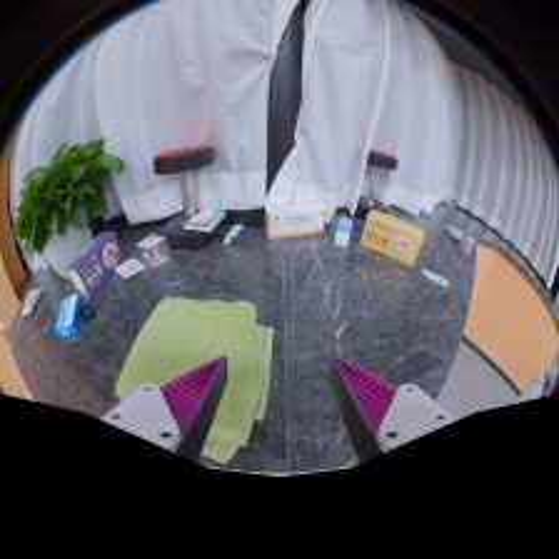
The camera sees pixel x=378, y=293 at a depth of 45.1 cm.
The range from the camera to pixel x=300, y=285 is 46.1 cm.
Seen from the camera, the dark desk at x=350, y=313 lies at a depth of 40.5 cm.
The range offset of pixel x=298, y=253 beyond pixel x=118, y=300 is 16.4 cm.
